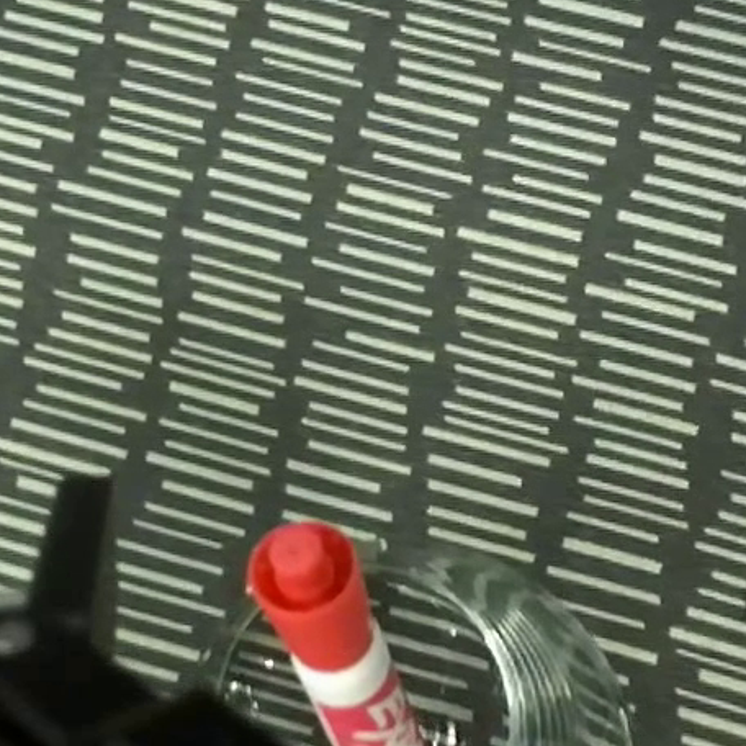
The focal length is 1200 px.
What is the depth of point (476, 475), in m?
0.30
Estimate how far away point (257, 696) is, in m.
0.29
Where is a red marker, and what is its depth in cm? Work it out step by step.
Location: (301, 566)
Opposite edges: (298, 676), (384, 641)
Span in pixels = √((384 - 298)² + (676 - 641)²) = 93 px
Actual span ≈ 1.6 cm
Depth = focal length × actual span / span in pixels = 1200 × 1.6 / 93 = 20.6 cm
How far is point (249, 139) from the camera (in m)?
0.31
